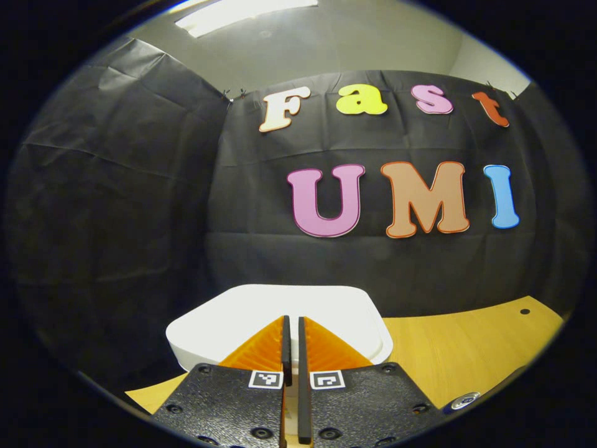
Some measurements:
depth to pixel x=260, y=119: 87.0 cm.
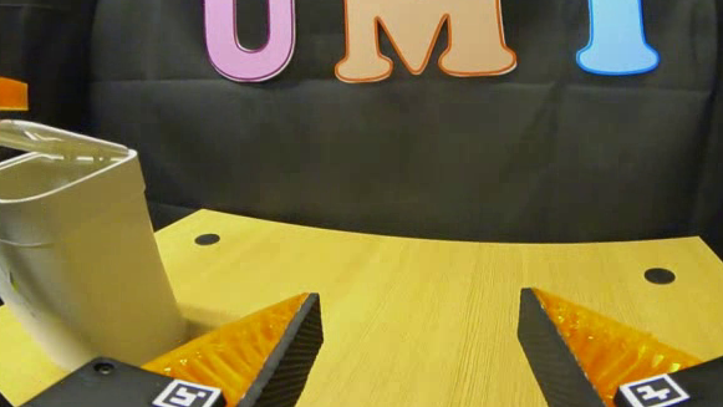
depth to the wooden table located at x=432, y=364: 43.8 cm.
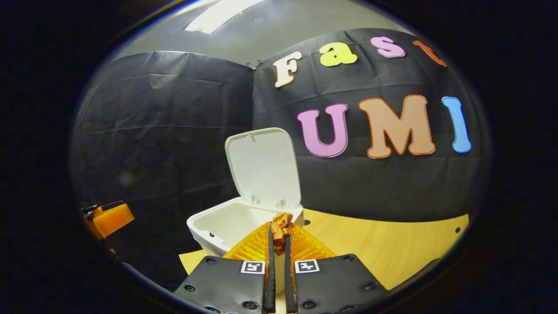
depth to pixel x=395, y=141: 45.9 cm.
